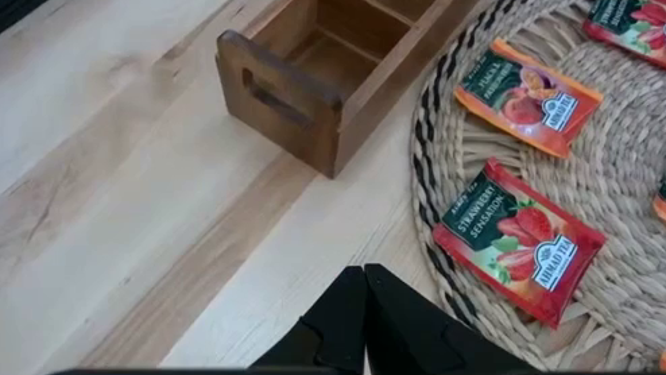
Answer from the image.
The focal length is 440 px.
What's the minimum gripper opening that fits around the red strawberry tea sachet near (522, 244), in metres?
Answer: 0.075 metres
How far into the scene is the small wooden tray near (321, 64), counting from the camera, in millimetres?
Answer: 277 millimetres
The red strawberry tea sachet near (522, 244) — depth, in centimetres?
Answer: 23.2 centimetres
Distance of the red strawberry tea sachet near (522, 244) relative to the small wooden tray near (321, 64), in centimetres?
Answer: 16.1 centimetres
